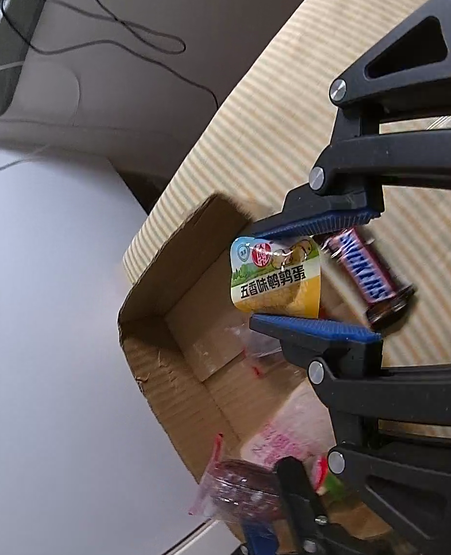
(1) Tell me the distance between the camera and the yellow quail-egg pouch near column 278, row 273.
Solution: about 11.0 cm
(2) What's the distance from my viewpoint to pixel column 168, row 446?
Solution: about 24.5 cm
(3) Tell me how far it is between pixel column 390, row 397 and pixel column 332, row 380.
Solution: about 2.0 cm
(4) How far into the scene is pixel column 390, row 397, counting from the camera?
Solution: about 5.6 cm
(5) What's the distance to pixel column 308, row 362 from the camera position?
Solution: about 8.7 cm
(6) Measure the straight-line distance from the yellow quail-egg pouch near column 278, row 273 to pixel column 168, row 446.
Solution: about 22.1 cm
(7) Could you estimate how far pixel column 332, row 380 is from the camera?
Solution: about 7.4 cm
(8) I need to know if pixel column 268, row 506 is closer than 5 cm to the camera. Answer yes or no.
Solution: no
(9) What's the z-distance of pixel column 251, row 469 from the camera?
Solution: about 13.1 cm
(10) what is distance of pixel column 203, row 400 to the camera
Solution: about 26.4 cm
